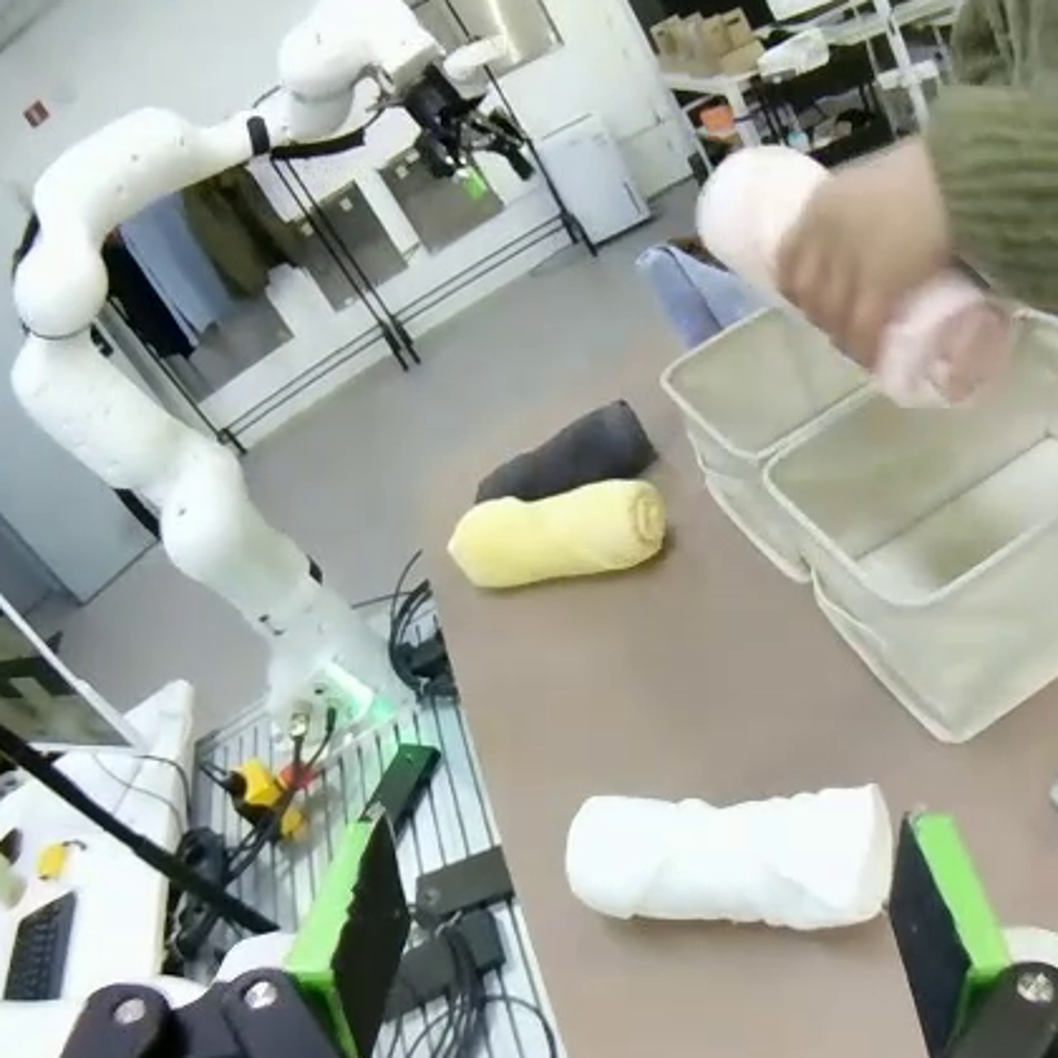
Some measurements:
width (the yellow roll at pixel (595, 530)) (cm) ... 7.8
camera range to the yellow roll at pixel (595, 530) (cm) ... 87.6
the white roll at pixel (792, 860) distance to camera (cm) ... 52.0
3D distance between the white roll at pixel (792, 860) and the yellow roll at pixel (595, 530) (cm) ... 43.7
